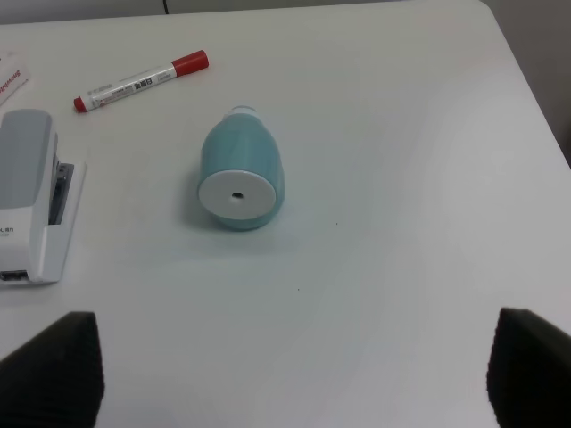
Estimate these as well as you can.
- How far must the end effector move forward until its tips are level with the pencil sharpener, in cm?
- 27.3 centimetres
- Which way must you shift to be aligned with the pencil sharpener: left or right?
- left
